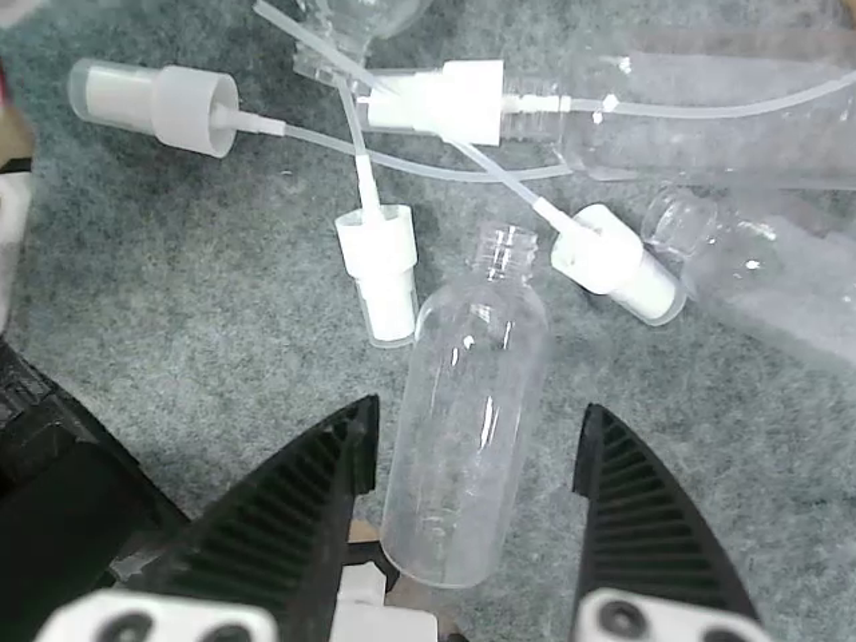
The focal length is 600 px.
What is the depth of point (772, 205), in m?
0.198
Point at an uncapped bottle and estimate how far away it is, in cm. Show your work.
Pixel: (470, 388)
Opposite edges: (437, 586), (503, 224)
Size in the image = √((503 − 437)² + (586 − 224)²) = 368 px
Physical size ≈ 13.1 cm
Depth = focal length × physical size / size in the image = 600 × 13.1 / 368 = 21.4 cm
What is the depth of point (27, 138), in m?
0.190
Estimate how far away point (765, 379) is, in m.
0.214
